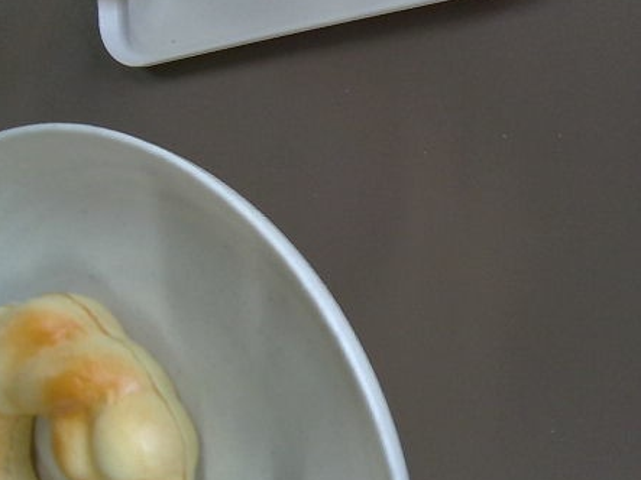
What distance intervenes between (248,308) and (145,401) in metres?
0.038

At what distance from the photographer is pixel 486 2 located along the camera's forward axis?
332 mm

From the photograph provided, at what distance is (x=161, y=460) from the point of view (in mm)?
178

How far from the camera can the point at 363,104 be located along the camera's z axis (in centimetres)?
36.6

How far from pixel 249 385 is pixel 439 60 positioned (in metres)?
0.227

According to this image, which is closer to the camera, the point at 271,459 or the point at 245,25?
the point at 271,459

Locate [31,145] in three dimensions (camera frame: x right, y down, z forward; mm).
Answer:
(-80, -26, 186)

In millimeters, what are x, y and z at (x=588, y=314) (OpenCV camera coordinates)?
(127, 35, 316)

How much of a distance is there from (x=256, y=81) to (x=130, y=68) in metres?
0.101

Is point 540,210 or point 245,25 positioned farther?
point 245,25

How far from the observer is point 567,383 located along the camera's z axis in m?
0.322

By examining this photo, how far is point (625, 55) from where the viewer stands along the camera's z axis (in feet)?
0.994

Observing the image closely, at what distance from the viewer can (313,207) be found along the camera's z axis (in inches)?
15.07

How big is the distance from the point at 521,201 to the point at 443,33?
0.097 m

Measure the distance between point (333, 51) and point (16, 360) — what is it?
0.816ft

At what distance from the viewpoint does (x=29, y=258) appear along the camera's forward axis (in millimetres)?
206

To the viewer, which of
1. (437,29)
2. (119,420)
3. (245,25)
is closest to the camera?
(119,420)

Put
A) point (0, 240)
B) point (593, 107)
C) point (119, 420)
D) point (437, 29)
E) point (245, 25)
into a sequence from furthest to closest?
point (245, 25) > point (437, 29) > point (593, 107) > point (0, 240) > point (119, 420)

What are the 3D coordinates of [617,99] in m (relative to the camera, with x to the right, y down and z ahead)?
(0.139, -0.066, 0.306)

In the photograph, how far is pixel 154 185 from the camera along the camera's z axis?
17.8cm

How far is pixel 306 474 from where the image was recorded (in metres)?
0.172
